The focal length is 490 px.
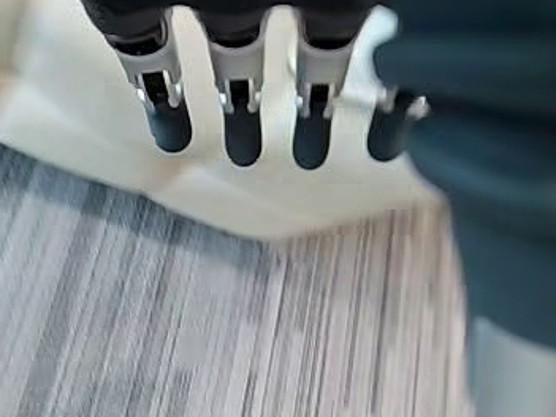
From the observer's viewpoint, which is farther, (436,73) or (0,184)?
(0,184)

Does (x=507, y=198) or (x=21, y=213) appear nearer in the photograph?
(x=507, y=198)

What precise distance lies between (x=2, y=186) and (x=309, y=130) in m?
0.583

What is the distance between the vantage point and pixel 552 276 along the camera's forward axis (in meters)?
0.050

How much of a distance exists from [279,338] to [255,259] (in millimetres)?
136

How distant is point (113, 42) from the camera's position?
140 mm

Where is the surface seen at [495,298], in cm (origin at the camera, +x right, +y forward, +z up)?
(2.6, 5.7, -1.1)

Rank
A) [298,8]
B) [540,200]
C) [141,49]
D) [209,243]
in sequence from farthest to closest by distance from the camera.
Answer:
1. [209,243]
2. [141,49]
3. [298,8]
4. [540,200]

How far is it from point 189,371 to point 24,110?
0.405 meters

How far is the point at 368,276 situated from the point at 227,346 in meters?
0.317

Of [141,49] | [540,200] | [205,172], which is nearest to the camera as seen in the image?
[540,200]

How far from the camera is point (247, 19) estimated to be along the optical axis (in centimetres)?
12.3

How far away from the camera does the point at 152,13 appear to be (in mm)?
123

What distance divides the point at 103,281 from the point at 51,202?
0.121 metres

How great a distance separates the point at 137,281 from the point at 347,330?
0.385m

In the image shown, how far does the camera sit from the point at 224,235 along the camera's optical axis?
785mm

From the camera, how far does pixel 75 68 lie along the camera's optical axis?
42.0cm

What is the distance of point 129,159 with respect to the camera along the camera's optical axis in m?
0.599

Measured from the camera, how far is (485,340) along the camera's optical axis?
0.060 metres

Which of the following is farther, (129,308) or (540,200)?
(129,308)

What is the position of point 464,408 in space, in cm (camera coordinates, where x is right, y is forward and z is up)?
(40.4, 102.2, -43.3)

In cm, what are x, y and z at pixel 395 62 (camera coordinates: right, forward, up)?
(1.5, 6.2, 1.8)

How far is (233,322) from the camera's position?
0.765 meters
